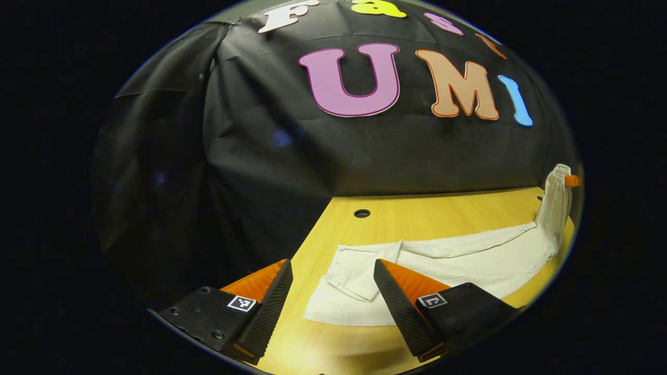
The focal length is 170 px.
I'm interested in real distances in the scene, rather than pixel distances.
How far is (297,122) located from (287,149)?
109 millimetres

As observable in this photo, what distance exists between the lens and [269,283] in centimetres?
9.4

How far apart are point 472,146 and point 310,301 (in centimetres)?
68.2

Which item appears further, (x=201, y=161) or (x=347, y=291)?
(x=201, y=161)

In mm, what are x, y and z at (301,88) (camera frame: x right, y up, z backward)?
(-98, 363, -426)

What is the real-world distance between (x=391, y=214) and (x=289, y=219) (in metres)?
0.405

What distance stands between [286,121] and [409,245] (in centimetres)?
52.7

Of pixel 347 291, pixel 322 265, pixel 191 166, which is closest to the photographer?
pixel 347 291

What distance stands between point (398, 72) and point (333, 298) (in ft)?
2.129

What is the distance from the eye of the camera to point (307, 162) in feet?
1.841

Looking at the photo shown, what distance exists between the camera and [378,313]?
0.618ft

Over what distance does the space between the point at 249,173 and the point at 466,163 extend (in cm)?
79.3

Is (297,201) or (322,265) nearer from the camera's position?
(322,265)

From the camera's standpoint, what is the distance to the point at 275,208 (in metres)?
0.638

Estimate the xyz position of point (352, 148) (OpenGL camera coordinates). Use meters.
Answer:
(0.062, 0.154, -0.519)

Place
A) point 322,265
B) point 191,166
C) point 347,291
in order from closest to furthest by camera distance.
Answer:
point 347,291 < point 322,265 < point 191,166

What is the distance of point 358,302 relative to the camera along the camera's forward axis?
0.217 m

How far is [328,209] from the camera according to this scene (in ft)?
1.865

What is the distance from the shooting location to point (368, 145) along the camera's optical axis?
0.503 metres

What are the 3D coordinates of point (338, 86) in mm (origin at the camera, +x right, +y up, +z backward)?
(17, 356, -409)

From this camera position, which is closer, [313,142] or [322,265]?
[322,265]

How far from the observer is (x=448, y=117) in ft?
1.267

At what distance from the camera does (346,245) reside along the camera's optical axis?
38.1 centimetres
